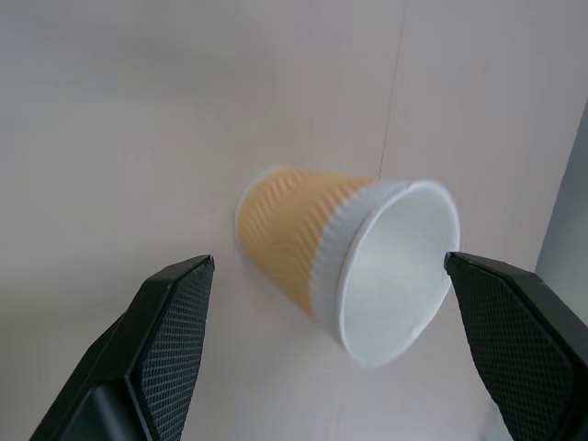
In this picture, how far from the camera is the spot at x=347, y=77 (inches)? Use a full sentence.
From the lens, the spot at x=347, y=77 is about 8.4 inches away.

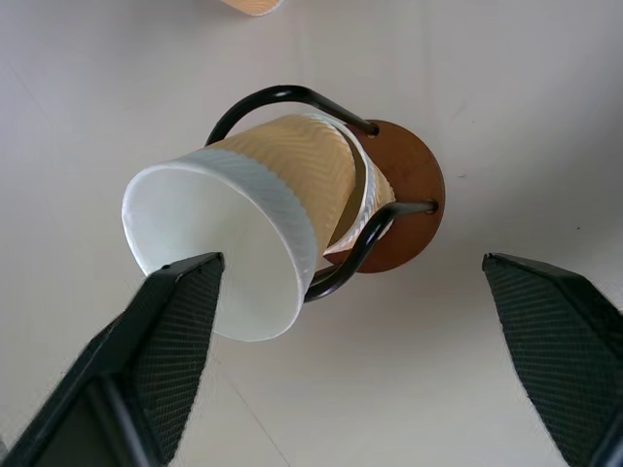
In this picture, how far from the camera is the spot at x=194, y=163 (inches)? Use a full sentence.
From the lens, the spot at x=194, y=163 is about 4.2 inches away.

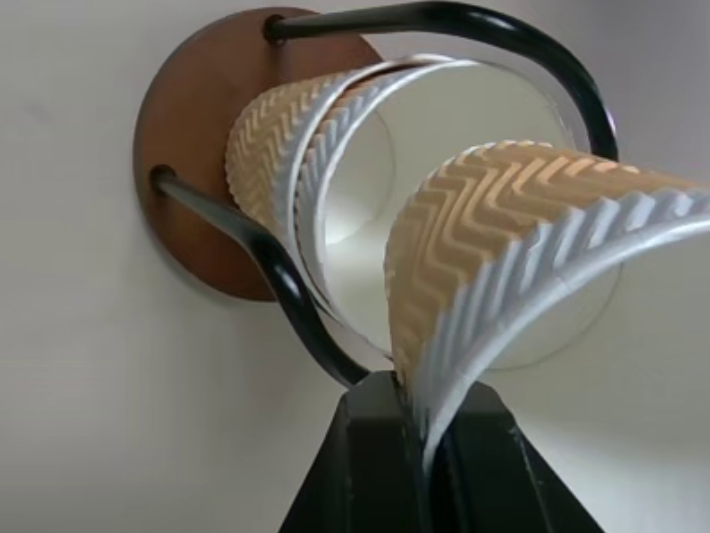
In this picture, how far from the camera is the spot at x=199, y=158 (inches)? Use a full sentence.
From the lens, the spot at x=199, y=158 is about 9.9 inches away.

